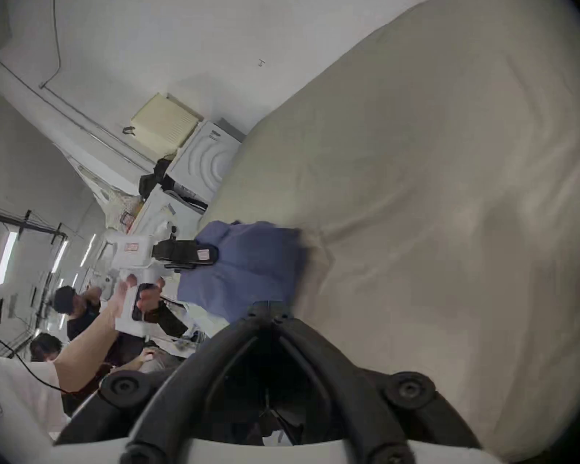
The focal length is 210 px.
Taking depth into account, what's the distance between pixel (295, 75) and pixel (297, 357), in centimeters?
127 centimeters.
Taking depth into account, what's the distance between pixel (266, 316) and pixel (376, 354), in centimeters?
13 centimeters.
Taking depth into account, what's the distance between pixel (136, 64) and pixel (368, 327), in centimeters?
209 centimeters.
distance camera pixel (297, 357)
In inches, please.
3 inches.
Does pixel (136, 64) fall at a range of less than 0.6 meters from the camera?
No.
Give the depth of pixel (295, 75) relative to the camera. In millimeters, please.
944 millimeters.
